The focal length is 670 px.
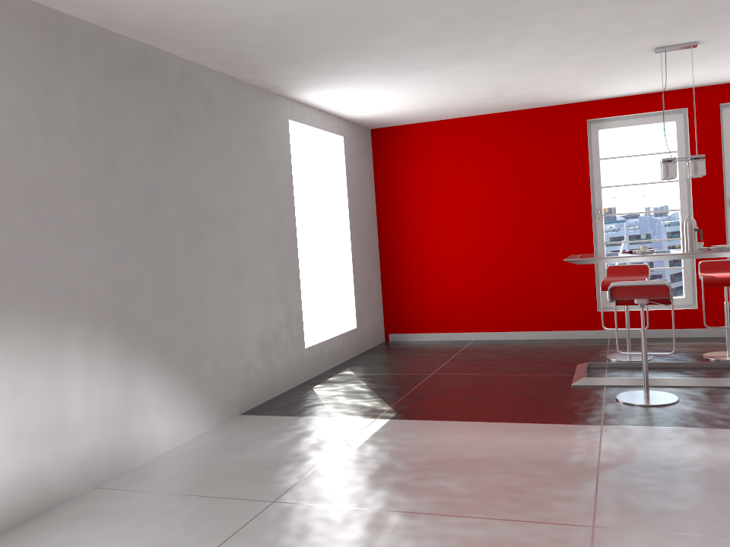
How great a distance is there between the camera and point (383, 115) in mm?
7309

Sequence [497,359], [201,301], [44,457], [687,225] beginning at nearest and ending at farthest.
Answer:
[44,457]
[201,301]
[687,225]
[497,359]

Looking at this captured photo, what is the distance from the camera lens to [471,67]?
5.48m

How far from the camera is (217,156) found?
5.00 metres

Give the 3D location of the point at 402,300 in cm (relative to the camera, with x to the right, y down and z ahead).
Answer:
(46, 33, 818)

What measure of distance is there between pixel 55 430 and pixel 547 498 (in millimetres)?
2473

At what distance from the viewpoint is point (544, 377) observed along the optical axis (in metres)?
5.65

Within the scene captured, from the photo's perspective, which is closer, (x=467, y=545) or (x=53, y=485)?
(x=467, y=545)

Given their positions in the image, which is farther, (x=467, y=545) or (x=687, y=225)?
(x=687, y=225)

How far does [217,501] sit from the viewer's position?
11.2 feet

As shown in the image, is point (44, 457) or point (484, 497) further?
point (44, 457)

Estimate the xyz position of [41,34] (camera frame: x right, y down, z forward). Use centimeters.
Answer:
(-168, -124, 352)

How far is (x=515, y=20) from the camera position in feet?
14.1

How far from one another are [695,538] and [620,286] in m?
2.20

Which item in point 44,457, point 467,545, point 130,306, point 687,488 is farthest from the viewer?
point 130,306

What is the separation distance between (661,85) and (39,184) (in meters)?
5.81

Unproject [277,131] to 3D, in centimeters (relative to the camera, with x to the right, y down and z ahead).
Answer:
(-76, -125, 593)

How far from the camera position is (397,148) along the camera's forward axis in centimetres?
807

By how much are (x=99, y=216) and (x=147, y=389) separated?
1098 millimetres

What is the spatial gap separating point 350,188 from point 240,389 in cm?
306

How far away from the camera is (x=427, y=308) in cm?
808

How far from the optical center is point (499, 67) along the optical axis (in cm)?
554

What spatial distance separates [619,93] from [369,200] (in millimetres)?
2972
